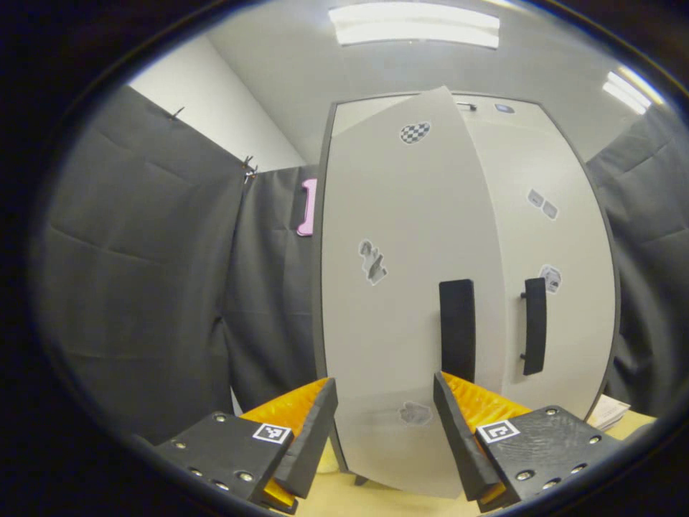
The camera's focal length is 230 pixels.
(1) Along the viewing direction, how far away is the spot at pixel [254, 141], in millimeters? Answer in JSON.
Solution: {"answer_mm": 1722}
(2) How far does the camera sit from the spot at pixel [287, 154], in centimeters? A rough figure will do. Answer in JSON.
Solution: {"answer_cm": 228}
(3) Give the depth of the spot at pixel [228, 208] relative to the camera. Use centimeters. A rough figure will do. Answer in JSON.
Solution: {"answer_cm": 113}
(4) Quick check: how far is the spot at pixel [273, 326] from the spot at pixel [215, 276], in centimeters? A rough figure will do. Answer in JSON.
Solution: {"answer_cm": 39}
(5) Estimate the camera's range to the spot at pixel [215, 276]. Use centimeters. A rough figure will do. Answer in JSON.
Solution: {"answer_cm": 97}
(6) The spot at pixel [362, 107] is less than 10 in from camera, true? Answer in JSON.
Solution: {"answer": false}
